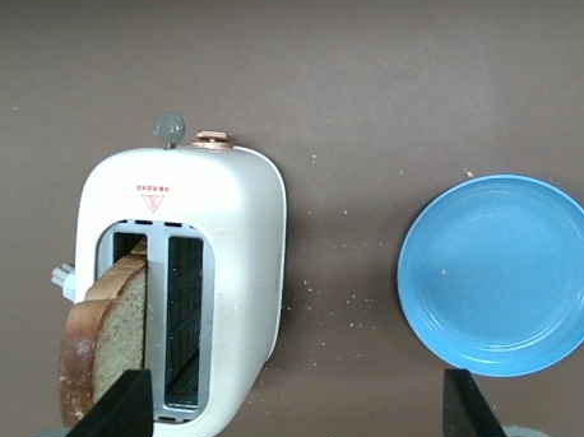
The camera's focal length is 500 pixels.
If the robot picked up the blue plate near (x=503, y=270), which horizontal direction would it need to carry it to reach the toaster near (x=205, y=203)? left
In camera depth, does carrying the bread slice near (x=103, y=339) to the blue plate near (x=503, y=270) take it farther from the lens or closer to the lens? farther
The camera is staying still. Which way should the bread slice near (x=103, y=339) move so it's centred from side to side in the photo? right
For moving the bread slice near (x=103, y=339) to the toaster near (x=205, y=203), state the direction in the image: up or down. up
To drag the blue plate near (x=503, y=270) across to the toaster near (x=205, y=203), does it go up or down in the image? up
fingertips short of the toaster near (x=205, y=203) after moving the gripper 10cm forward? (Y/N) Y
